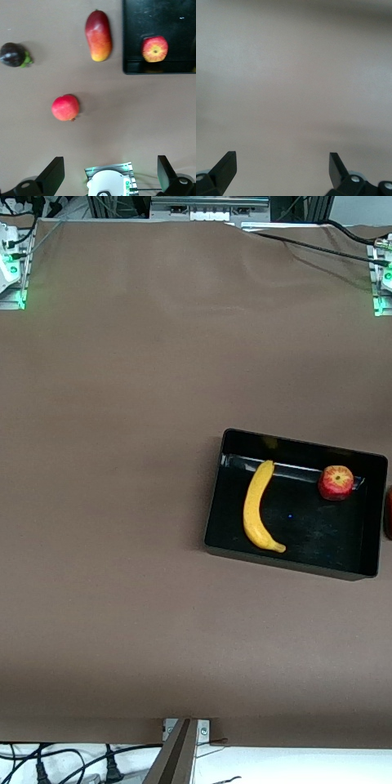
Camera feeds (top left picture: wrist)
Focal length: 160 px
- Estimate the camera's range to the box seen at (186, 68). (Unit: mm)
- Approximately 402 mm.
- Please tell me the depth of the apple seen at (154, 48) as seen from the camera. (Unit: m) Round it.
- That's 0.38 m.
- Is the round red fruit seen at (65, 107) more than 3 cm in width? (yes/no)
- yes
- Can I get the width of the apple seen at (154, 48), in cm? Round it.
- Approximately 6 cm.
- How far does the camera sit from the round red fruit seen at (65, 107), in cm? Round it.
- I'd estimate 46 cm.
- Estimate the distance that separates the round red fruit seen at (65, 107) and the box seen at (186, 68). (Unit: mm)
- Close to 346 mm.
